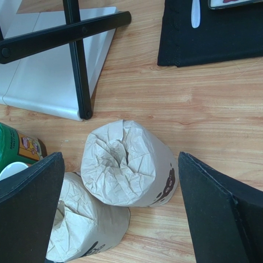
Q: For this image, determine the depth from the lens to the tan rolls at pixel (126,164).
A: 27.8 centimeters
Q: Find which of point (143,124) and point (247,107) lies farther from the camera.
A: point (143,124)
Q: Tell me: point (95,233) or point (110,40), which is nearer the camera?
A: point (95,233)
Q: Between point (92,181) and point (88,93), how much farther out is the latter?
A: 14.9 centimeters
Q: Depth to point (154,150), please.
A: 27.2 centimeters
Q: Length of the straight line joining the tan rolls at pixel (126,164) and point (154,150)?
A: 3.6 centimeters
